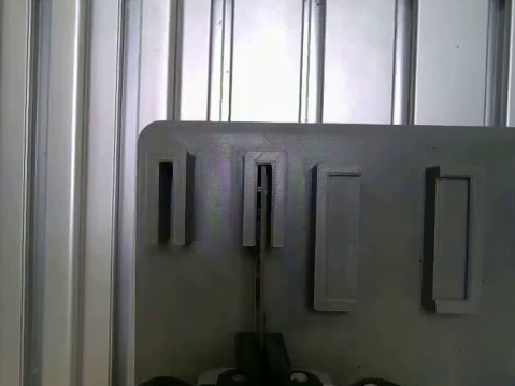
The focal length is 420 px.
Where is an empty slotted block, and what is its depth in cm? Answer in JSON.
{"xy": [170, 201], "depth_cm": 15.8}
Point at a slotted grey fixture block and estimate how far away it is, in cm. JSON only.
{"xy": [263, 201], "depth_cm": 15.4}
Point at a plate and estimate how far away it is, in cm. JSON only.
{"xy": [206, 318], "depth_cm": 17.6}
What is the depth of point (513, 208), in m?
0.171
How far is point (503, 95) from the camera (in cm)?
18.2
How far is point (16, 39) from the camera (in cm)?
18.5
